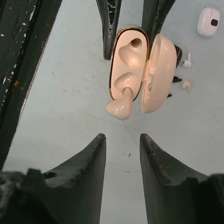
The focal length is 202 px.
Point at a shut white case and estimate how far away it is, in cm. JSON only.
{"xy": [208, 20], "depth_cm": 40.1}
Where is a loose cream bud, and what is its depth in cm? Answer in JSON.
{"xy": [187, 85], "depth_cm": 45.4}
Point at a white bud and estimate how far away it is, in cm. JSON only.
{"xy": [187, 62], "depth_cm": 43.3}
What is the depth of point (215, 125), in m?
0.538
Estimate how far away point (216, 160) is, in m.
0.588
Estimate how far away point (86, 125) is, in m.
0.420
